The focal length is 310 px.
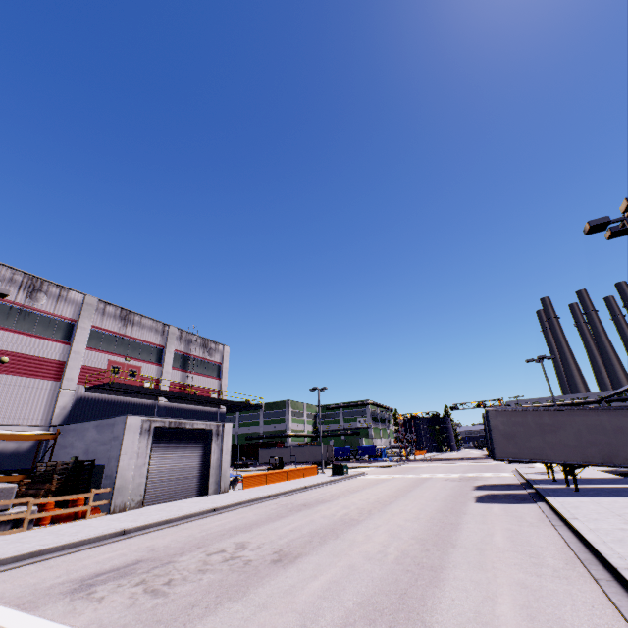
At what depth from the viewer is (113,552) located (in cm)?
1034

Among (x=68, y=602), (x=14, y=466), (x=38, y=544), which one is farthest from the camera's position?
(x=14, y=466)

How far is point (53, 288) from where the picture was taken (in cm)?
2341

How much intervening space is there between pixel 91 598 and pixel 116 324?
24107 mm

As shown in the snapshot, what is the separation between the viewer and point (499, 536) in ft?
32.4

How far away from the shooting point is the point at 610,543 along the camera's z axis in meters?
7.86

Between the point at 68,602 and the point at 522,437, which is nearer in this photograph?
the point at 68,602

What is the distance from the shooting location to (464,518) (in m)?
12.5

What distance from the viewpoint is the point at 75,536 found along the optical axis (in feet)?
38.6

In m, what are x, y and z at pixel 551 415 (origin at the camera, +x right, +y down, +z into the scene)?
(12.74, 5.44, 16.81)

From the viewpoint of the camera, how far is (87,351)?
24547mm

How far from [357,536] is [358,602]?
5.13 metres

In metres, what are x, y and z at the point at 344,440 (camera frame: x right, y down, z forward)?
(7.75, 31.60, 78.69)

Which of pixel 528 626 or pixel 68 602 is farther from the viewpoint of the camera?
pixel 68 602

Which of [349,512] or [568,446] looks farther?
[568,446]

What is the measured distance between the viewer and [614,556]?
22.6 ft

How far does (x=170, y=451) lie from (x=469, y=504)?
58.0 ft

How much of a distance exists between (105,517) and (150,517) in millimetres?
2675

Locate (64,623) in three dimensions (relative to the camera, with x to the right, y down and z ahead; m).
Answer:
(-4.69, 5.82, 5.90)

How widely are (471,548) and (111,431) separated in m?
18.9

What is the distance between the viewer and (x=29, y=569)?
29.9 feet

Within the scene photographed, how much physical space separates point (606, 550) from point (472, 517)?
5.94 meters

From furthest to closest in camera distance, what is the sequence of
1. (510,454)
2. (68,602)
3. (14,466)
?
1. (14,466)
2. (510,454)
3. (68,602)
